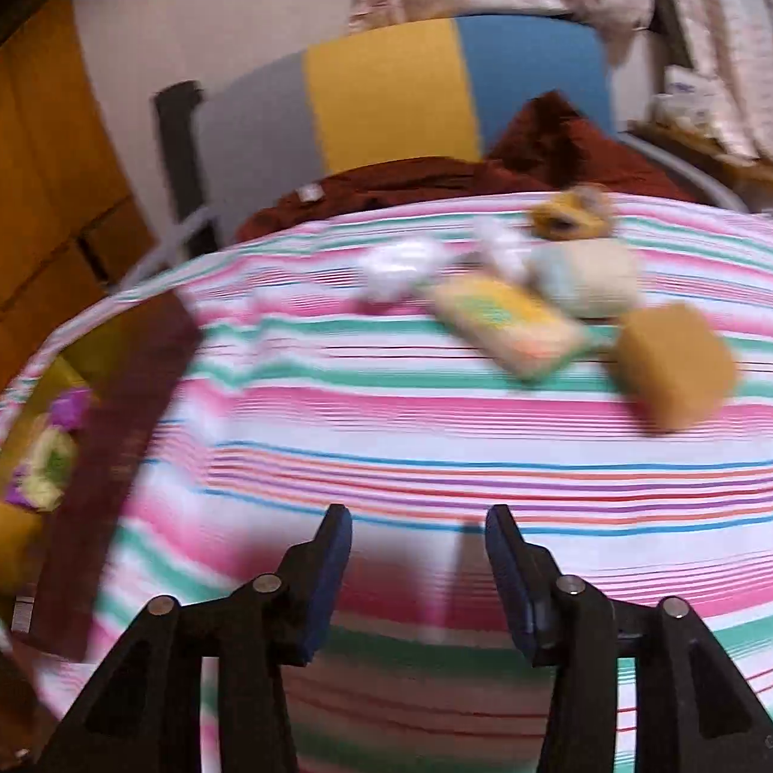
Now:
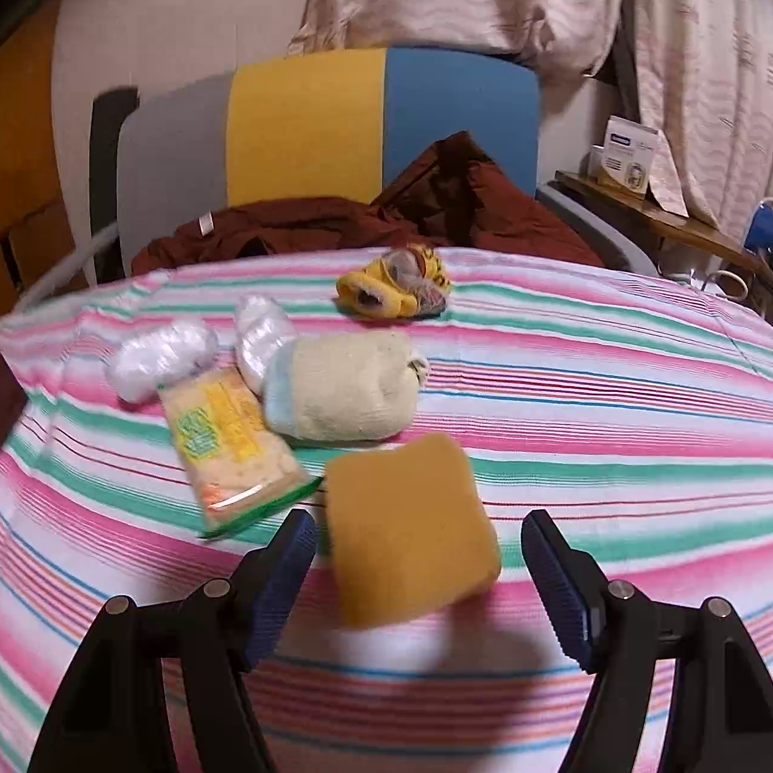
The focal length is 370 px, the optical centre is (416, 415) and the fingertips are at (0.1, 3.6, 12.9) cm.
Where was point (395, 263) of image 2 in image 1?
[586, 195]
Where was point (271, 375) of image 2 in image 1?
[542, 264]
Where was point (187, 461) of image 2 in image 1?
[488, 330]
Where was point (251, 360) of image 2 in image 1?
[504, 260]
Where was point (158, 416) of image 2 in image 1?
[408, 314]
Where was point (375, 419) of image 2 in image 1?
[623, 296]
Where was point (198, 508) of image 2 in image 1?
[497, 372]
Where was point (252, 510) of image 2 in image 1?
[560, 361]
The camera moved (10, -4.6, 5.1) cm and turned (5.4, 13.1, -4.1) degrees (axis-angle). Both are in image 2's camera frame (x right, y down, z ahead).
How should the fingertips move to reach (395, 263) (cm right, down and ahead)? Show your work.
Match in image 1: (586, 195)
Lens distortion: too large to triangulate
Depth by eye ≈ 22.9 cm
Right of the camera ≈ -1.4 cm
Down from the camera ≈ -10.0 cm
Offset = (right, down, depth) - fingertips = (-1.4, -10.0, 22.9) - (0.1, 3.6, 12.9) = (-1.5, -13.6, 10.0) cm
Between the fingers? no
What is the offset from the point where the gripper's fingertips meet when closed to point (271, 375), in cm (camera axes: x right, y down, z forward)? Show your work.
Match in image 1: (542, 264)
Lens distortion: too large to triangulate
Depth by eye ≈ 16.1 cm
Right of the camera ≈ -6.7 cm
Down from the camera ≈ -1.8 cm
Offset = (right, down, depth) - fingertips = (-6.7, -1.8, 16.1) - (0.1, 3.6, 12.9) = (-6.8, -5.4, 3.2) cm
Between the fingers? no
